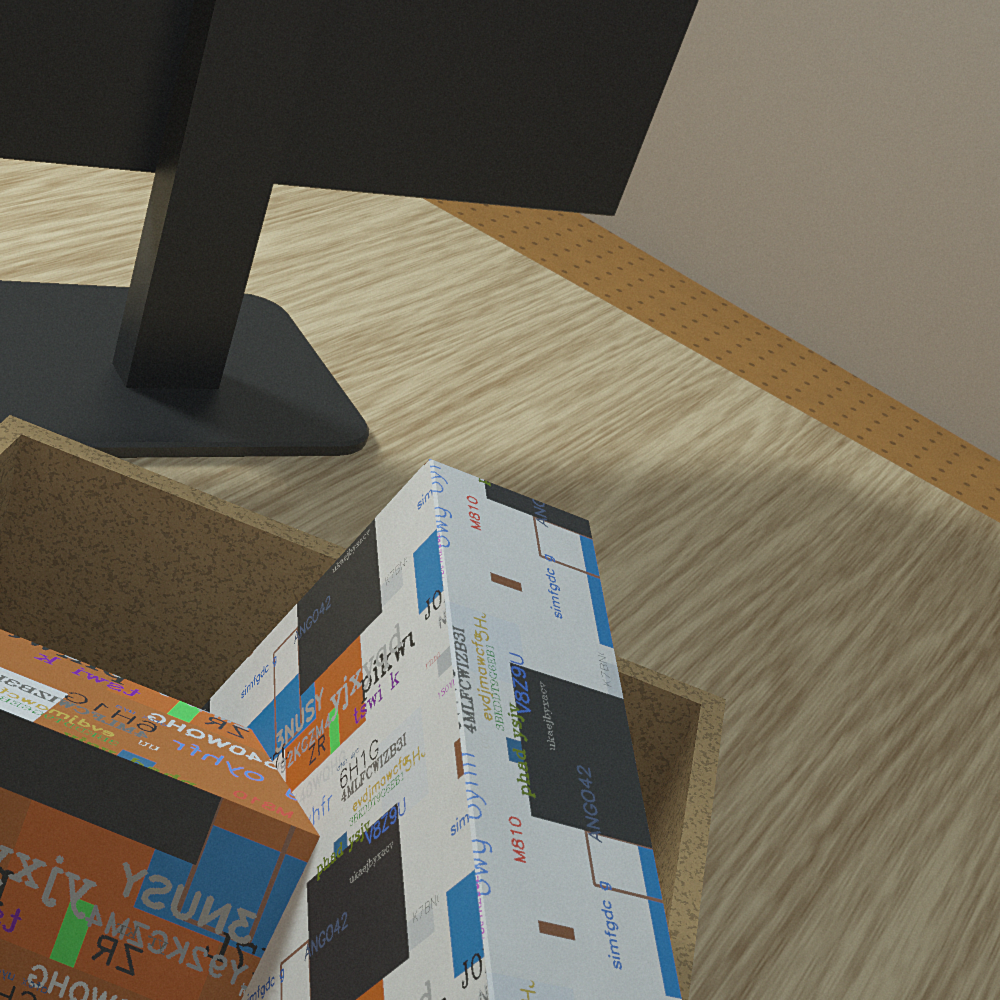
Tell me how far into the scene the surface at (700, 694) sits, measured from the camera. A rough figure will do. Answer: ~24 inches
Tell me the distance from the viewpoint to the surface at (375, 171). A rough figure will do. Answer: ~35 inches
From the camera, how far is the surface at (818, 330)? A rough figure will do. Answer: ~122 inches
Tell me whether the surface at (321, 213) is closer to the camera than the surface at (102, 546). Return a boolean. Answer: false
Estimate the camera's range to the surface at (833, 957). A rough figure will do. Answer: ~28 inches
Distance from the surface at (700, 694) to the surface at (375, 171)? A rough figure will do. Answer: ~16 inches
What's the camera's distance to the surface at (613, 835)? A rough figure will do. Answer: ~16 inches
